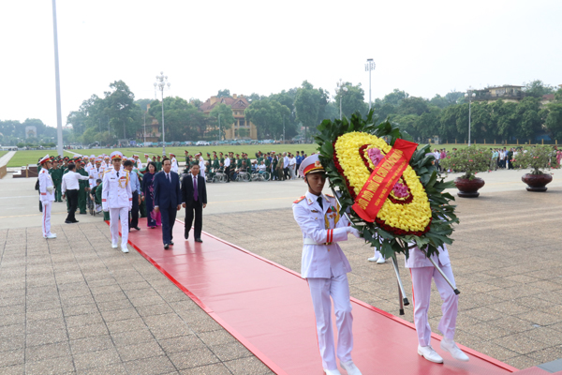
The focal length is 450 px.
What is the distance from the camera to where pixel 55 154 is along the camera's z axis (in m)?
68.1

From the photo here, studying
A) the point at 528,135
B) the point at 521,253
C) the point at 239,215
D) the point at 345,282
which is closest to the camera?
the point at 345,282

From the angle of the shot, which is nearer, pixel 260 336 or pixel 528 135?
pixel 260 336

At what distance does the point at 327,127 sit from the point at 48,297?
4.80m

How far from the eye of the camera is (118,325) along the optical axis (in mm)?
5258

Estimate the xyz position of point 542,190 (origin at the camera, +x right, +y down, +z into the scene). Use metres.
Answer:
(10.64, 0.13, 18.45)

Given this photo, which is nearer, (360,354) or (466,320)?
(360,354)

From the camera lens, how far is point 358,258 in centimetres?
829

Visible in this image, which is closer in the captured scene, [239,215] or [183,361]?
[183,361]

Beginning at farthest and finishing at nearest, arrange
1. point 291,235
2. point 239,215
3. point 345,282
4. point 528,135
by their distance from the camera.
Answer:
point 528,135 → point 239,215 → point 291,235 → point 345,282

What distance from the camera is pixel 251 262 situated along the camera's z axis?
8.09m

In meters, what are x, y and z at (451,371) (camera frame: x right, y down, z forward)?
(1.46, 1.58, 3.90)

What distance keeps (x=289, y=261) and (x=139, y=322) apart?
3.38 m

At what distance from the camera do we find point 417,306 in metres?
4.14

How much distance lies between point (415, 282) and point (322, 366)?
1117 mm

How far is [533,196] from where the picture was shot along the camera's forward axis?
56.5 feet

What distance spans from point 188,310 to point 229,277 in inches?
61.0

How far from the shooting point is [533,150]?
17.9 metres

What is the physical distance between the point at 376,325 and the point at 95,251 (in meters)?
6.35

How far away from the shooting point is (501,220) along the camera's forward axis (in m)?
12.0

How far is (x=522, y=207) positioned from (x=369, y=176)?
41.7 ft

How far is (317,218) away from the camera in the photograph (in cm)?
390

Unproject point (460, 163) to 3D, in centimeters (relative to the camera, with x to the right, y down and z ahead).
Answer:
(652, -87, 1650)
